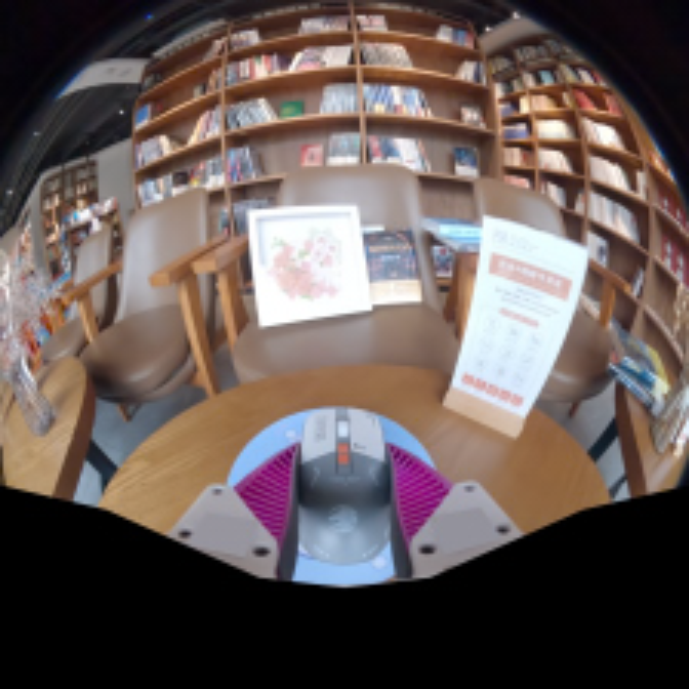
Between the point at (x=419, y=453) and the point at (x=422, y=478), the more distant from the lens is the point at (x=419, y=453).
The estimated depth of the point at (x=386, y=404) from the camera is 31.0 cm.
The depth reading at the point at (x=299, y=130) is 139.8 cm.
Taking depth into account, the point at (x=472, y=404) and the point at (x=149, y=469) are 38.5 cm apart.
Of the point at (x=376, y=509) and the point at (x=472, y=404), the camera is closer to the point at (x=376, y=509).
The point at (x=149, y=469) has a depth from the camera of 21.9 cm.
